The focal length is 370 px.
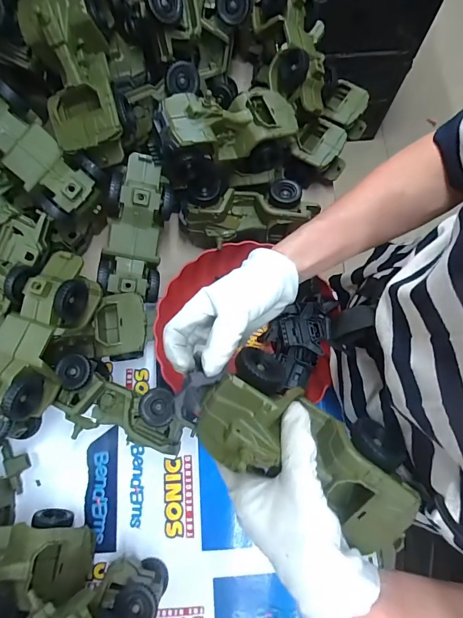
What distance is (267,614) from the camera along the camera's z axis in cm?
44.5

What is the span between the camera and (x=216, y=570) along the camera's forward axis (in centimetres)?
45.8

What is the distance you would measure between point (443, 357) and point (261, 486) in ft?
0.543

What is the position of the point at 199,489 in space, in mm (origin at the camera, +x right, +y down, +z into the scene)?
(-42, 236, 487)

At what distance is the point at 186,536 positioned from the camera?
46.7cm

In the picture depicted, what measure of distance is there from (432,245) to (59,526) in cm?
48.8

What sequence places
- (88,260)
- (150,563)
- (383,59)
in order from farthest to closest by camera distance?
1. (383,59)
2. (88,260)
3. (150,563)

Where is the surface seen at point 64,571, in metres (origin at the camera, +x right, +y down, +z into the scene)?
(-0.182, 0.286, 0.406)

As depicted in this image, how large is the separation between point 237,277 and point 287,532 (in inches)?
8.06

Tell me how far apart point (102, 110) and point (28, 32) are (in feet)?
0.364

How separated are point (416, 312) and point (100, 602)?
0.425 m

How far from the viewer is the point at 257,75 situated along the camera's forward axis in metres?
0.580

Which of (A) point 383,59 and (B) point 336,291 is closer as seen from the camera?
(B) point 336,291

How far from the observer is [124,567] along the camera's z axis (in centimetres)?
41.2

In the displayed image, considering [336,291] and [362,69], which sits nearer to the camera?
[336,291]

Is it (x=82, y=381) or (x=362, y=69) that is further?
(x=362, y=69)

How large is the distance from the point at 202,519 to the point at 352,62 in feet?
4.079

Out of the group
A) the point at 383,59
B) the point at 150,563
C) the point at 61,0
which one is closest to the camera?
the point at 61,0

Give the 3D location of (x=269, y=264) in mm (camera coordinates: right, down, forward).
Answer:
(34, -40, 329)

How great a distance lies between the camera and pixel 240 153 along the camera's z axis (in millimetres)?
496

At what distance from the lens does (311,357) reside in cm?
50.0

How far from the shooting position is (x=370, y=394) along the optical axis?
1.186ft

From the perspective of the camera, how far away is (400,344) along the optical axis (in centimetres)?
28.3
